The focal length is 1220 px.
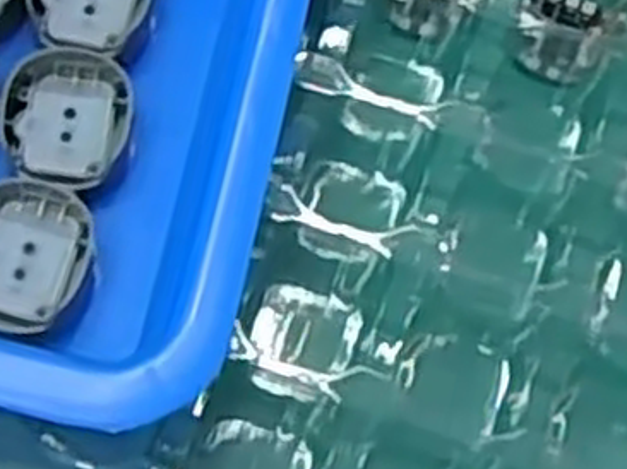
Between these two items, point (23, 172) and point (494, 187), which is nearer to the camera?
point (23, 172)

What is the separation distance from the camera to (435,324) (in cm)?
26.3

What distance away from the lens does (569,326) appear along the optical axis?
0.872 ft

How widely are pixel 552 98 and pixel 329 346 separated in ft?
0.259

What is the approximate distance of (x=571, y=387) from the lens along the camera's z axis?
10.23 inches

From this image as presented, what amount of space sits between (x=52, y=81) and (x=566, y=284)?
0.384 feet

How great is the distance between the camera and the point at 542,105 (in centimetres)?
28.8

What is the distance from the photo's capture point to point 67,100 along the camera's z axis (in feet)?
0.778

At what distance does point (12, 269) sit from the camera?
0.222 meters

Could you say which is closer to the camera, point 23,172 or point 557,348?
point 23,172

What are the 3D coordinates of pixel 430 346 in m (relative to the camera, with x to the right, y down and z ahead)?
(0.024, 0.023, 0.262)

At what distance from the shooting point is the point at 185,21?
254 mm

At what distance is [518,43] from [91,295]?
0.397ft

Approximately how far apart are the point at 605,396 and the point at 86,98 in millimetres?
122

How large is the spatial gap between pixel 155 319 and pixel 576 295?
0.307ft

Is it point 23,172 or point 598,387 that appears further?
point 598,387

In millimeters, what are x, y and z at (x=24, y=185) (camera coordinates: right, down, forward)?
(-55, -9, 228)

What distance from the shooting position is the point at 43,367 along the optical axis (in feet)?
0.665

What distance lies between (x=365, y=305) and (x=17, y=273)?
7.8 cm

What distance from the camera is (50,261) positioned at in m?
0.224

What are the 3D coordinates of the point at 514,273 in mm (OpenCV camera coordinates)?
(43, 8, 270)
